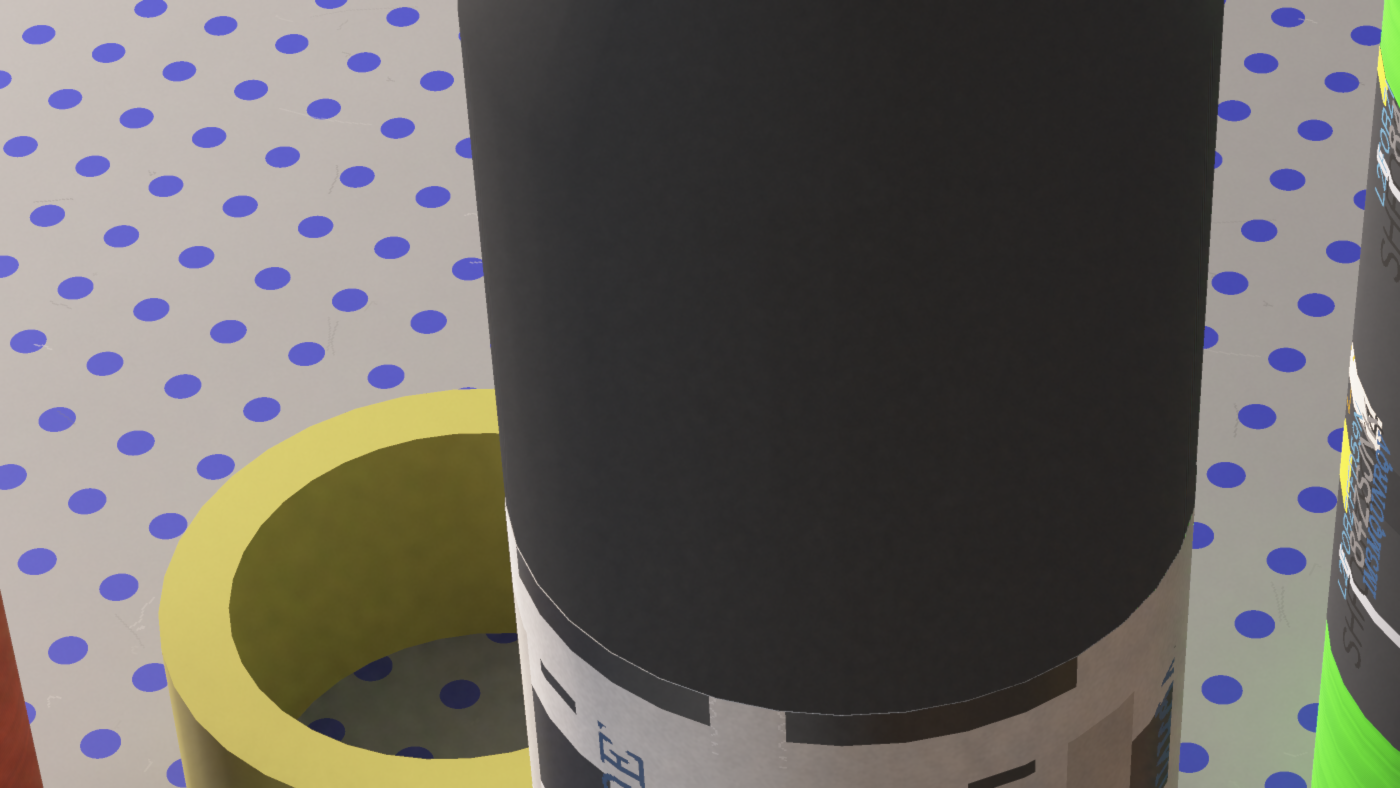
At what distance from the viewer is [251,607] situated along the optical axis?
65.8 centimetres

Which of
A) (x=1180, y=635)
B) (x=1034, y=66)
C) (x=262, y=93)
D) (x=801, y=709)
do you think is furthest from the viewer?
(x=262, y=93)

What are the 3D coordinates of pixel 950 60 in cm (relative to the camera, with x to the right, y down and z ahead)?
(2.6, -3.5, 41.5)

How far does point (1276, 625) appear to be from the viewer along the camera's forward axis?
695mm

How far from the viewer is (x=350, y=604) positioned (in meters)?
0.69

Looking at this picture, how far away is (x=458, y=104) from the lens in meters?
0.82

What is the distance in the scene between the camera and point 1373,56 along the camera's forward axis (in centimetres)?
81.9

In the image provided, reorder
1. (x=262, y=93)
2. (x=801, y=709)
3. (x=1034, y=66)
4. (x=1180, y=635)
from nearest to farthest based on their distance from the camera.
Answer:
(x=1034, y=66) → (x=801, y=709) → (x=1180, y=635) → (x=262, y=93)

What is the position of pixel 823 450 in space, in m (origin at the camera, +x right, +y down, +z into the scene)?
(0.014, 0.006, 0.441)

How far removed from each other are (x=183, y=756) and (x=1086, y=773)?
204 mm

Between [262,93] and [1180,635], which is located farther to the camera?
[262,93]

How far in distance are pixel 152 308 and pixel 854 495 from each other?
352 millimetres

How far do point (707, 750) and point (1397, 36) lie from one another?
0.15m

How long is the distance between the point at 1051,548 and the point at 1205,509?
26.4 centimetres

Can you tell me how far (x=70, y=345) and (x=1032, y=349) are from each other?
0.36 meters

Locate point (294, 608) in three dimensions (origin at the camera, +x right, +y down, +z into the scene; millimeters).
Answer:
(-69, 37, 674)

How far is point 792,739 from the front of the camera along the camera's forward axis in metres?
0.47

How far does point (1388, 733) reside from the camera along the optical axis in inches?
24.33

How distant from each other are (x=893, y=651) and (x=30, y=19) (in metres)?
0.43

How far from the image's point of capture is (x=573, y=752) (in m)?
0.50

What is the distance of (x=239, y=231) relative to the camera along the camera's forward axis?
79.0cm

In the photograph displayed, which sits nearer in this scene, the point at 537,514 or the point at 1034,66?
the point at 1034,66

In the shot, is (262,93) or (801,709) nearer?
(801,709)
